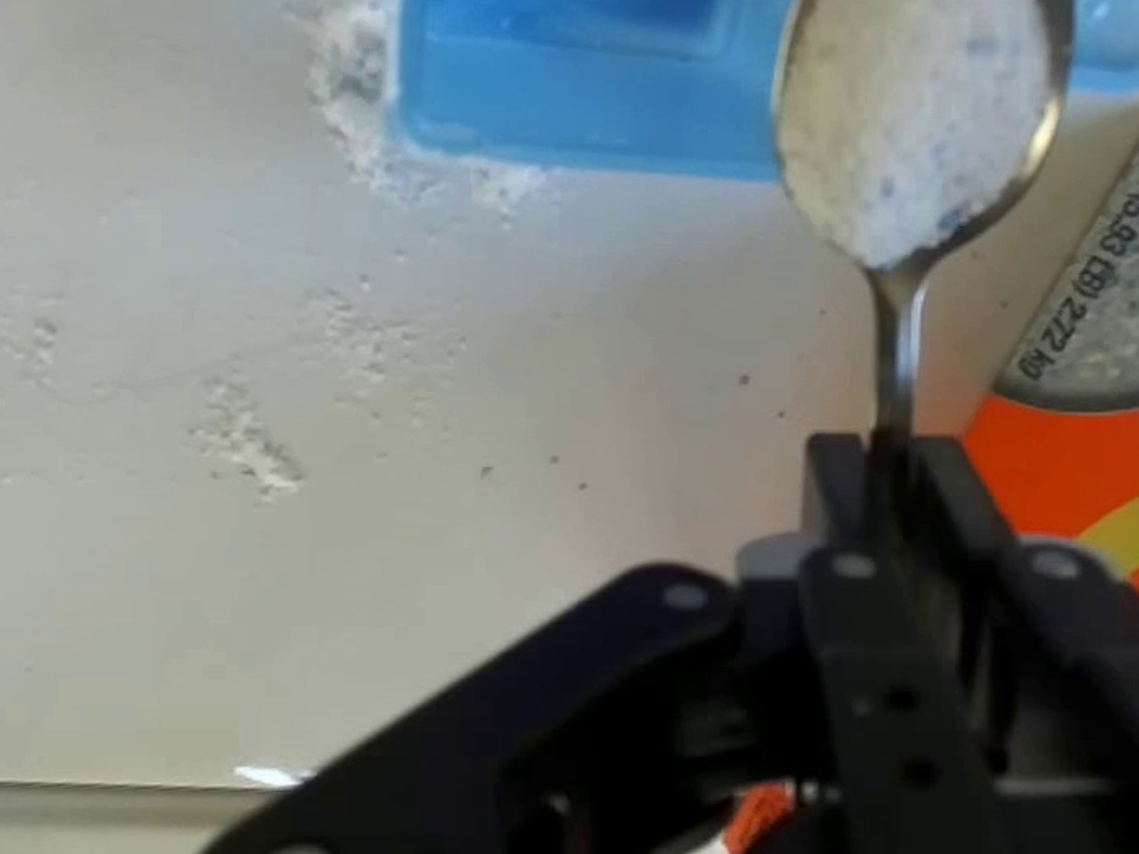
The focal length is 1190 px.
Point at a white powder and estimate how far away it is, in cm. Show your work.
Position in the image: (912, 104)
Opposite edges: (809, 17), (1022, 159)
Size in the image = sqrt((1022 - 809)^2 + (159 - 17)^2) = 256 px
Physical size: about 3.4 cm
Depth = focal length * physical size / size in the image = 1190 * 3.4 / 256 = 15.8 cm
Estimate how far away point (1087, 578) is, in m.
0.126
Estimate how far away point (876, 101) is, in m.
0.153
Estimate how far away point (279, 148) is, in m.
0.195
